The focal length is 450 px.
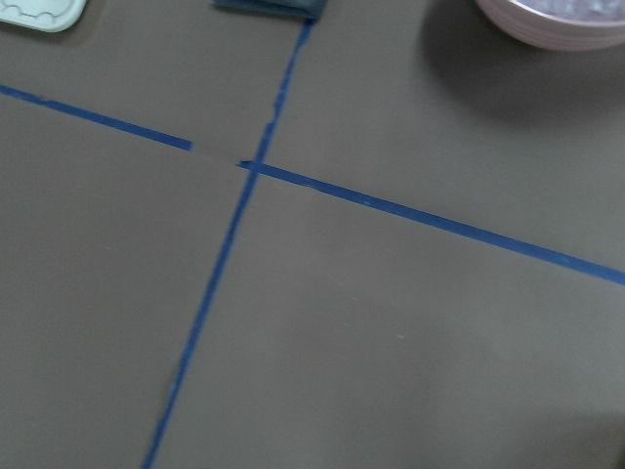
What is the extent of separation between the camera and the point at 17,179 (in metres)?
0.490

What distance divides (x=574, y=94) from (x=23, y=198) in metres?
0.551

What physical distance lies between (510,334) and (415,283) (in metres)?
0.085

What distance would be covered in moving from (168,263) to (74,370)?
139mm

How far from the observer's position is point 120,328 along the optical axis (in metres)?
0.437

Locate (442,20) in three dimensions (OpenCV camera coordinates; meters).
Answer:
(0.121, -0.200, 0.424)

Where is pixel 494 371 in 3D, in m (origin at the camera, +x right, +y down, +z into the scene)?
(0.147, 0.113, 0.367)

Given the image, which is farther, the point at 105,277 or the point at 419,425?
the point at 105,277

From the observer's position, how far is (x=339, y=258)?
1.336ft

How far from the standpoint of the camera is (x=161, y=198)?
17.80 inches

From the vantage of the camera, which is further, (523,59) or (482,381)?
(523,59)

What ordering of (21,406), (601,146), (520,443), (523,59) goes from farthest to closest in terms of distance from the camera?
(21,406) > (523,59) > (601,146) > (520,443)

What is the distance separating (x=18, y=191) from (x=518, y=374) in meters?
0.524

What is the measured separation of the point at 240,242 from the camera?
0.428 meters

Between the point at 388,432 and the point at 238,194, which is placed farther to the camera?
the point at 238,194

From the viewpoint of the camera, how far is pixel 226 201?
438 millimetres

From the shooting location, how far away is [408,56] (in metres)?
0.425

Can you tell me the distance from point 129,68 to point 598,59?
45.6cm

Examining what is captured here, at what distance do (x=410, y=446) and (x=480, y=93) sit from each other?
0.310 meters

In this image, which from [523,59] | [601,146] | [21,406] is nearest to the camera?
[601,146]

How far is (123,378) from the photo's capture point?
428 mm

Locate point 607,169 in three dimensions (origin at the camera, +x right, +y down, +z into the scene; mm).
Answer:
(244, -53, 374)

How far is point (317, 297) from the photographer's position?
15.95 inches
